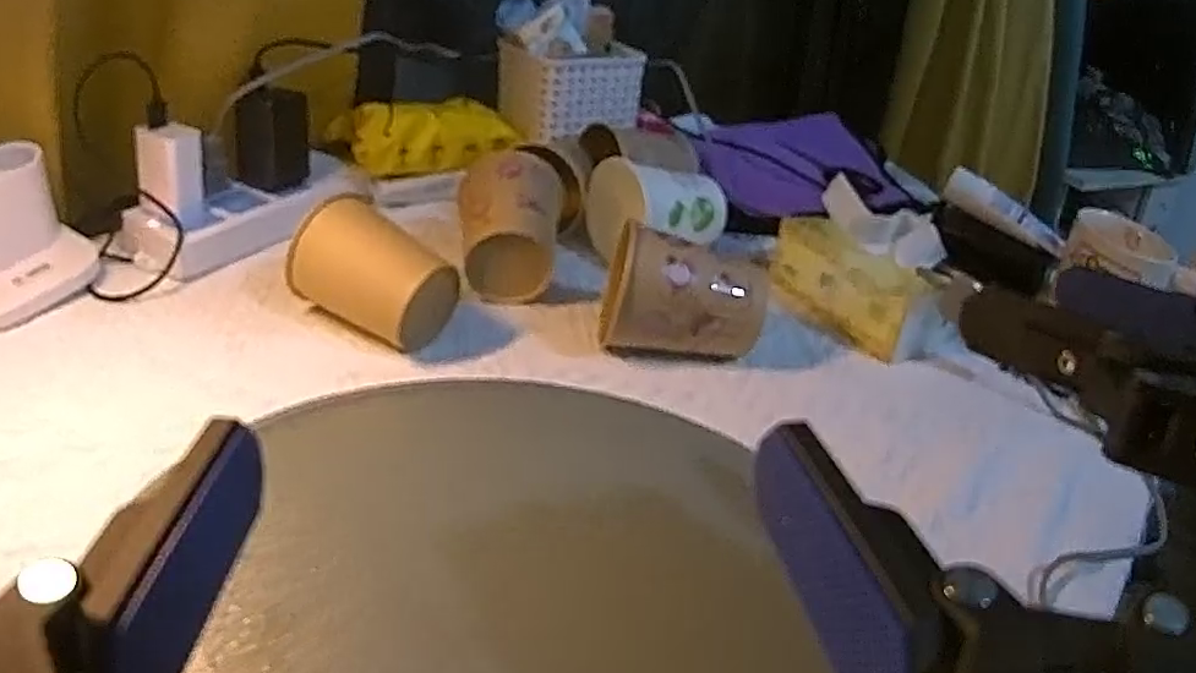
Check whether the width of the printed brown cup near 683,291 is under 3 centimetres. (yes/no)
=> no
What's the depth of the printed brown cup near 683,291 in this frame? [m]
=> 0.383 metres
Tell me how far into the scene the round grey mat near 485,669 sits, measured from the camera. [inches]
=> 8.7 inches
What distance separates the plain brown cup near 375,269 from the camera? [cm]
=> 38.4 centimetres
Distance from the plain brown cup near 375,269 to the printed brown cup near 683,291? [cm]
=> 16.0 centimetres
